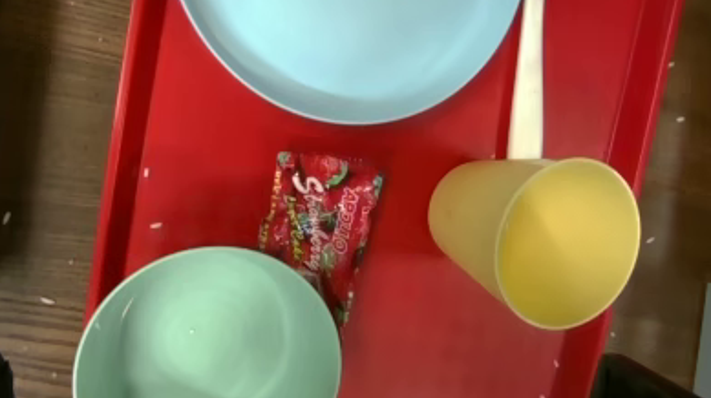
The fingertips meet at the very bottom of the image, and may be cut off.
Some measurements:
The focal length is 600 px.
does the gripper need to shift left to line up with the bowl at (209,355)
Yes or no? yes
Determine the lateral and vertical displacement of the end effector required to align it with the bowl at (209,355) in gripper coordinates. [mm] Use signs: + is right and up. (-50, -149)
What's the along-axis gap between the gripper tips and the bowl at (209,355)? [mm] 166
